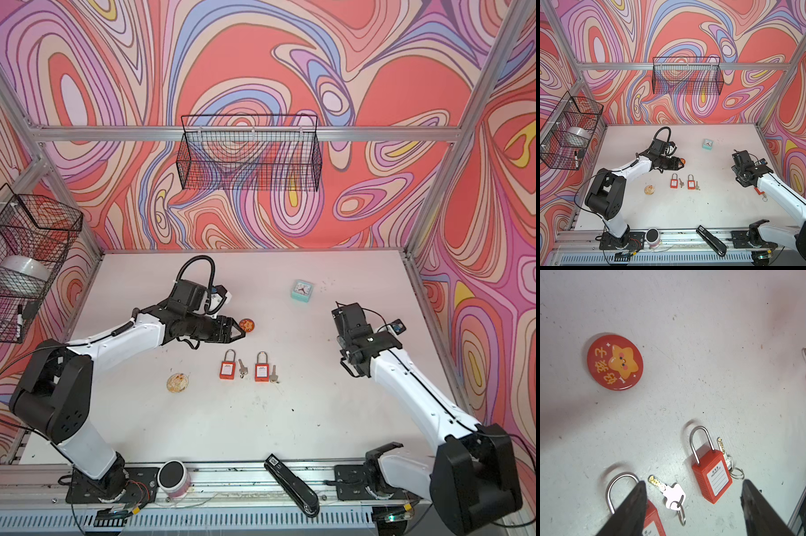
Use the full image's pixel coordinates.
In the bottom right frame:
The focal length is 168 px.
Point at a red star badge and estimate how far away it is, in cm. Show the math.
Position in the image: (615, 361)
Edge pixels: (591, 374), (638, 350)
Apparent size = √((638 − 591)² + (374 − 350)²) = 53 px
Physical size ≈ 4.8 cm
Distance from the camera = focal length × physical size ÷ apparent size = 168 × 4.8 ÷ 53 = 15.2 cm
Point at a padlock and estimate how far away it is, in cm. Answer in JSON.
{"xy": [712, 477], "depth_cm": 20.1}
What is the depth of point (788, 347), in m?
0.374
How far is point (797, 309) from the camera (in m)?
0.413
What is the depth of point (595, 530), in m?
0.146
